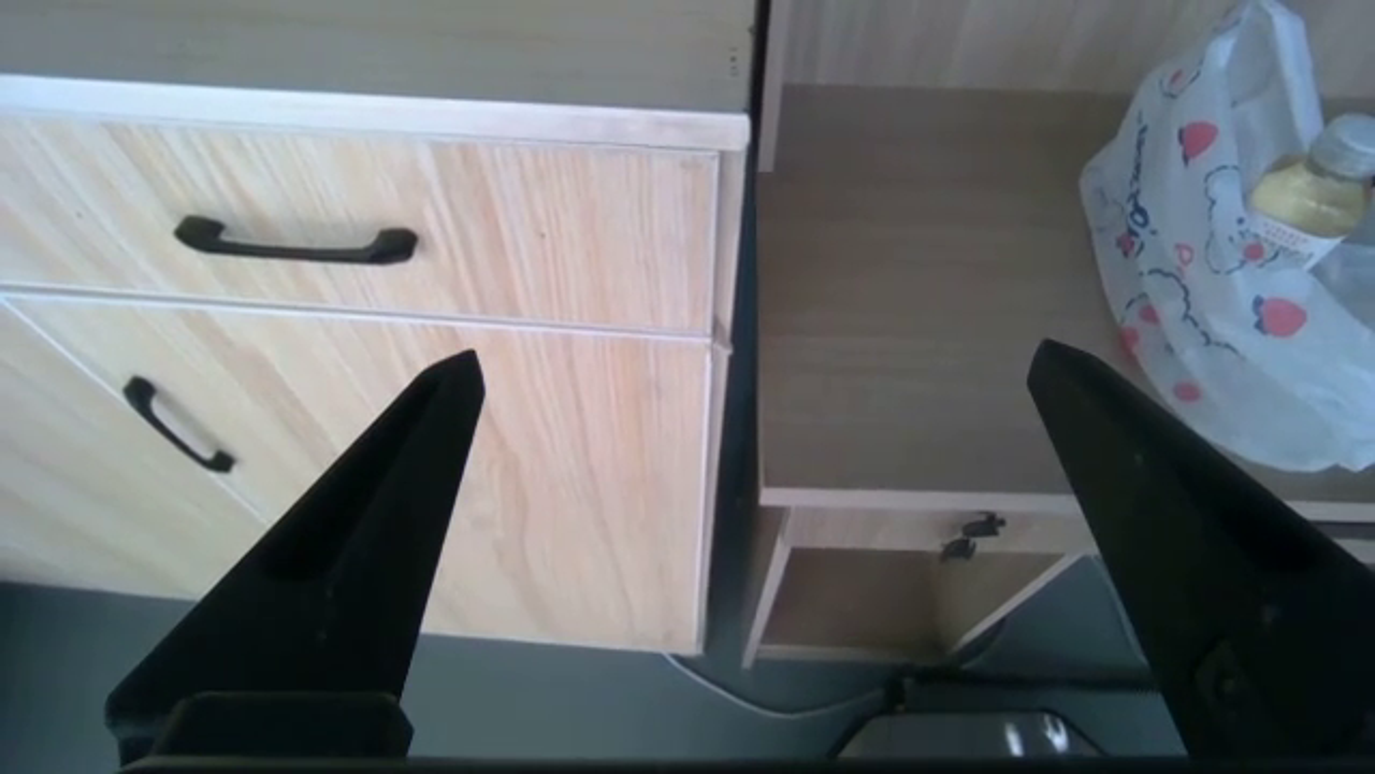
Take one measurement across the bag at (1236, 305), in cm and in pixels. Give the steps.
True size ≈ 29.2 cm
Endpoints: (1180, 56), (1273, 465)
Size in pixels = √((1273 − 1180)² + (465 − 56)²) = 419 px
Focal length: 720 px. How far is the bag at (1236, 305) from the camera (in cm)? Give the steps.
Distance = focal length × true size ÷ size in pixels = 720 × 29.2 ÷ 419 = 50.2 cm
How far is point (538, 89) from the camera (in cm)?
30.2
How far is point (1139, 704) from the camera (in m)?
1.074
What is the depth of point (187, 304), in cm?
43.2
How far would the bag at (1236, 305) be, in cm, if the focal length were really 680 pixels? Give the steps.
Distance = focal length × true size ÷ size in pixels = 680 × 29.2 ÷ 419 = 47.4 cm
